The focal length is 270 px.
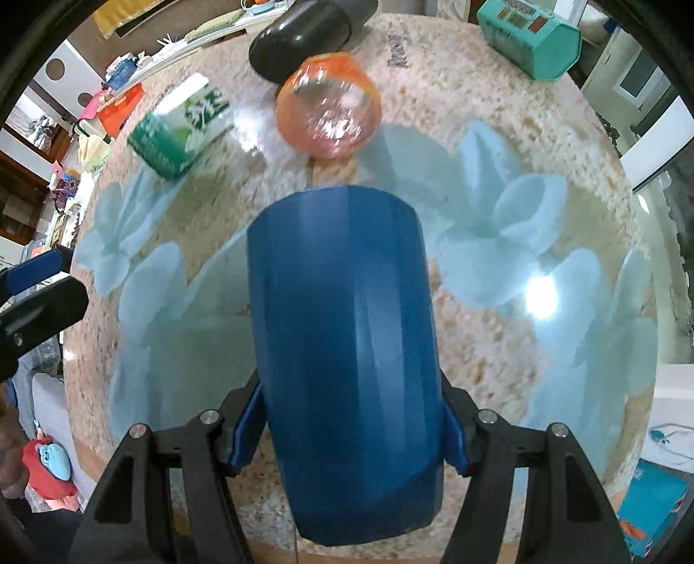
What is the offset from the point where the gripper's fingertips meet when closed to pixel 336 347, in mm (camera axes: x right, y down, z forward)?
(-4, -23, -60)

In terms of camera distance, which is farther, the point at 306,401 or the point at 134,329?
the point at 134,329

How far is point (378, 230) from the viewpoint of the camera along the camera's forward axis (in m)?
0.077

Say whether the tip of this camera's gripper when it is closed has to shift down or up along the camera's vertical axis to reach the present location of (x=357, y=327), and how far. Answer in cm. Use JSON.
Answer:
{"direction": "up", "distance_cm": 2.8}

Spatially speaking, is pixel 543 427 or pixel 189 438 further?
pixel 543 427

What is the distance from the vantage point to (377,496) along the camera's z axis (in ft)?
0.211

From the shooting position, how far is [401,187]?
6.26 inches

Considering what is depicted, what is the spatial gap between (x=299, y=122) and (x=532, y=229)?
16.4 cm

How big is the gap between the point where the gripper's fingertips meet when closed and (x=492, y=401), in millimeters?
87

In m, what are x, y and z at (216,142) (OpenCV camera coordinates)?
(-0.116, -0.134, 0.185)

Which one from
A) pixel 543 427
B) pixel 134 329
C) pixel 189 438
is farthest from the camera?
pixel 134 329

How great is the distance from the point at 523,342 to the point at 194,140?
0.884 ft

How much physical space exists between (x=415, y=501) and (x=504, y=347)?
4.13 inches

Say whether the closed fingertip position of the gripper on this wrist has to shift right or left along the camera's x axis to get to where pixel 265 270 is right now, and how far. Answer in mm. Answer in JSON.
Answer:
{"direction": "left", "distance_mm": 27}

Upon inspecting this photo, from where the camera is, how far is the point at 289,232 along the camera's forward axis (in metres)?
0.075

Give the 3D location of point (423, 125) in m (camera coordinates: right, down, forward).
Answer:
(0.056, -0.128, 0.167)

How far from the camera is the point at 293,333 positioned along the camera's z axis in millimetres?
72

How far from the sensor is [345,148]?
15.3 centimetres

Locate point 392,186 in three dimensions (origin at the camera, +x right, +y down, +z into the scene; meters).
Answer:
(0.028, -0.069, 0.160)

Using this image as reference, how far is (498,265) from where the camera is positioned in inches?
5.70

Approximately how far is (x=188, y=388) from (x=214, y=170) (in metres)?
0.167

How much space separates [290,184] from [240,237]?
0.162ft

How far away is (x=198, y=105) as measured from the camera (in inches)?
5.34

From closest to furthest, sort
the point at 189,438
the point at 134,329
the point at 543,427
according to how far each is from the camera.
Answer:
the point at 189,438
the point at 543,427
the point at 134,329

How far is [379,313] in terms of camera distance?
7.2 centimetres

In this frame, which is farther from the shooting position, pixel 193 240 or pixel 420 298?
pixel 193 240

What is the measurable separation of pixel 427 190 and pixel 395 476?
0.157 meters
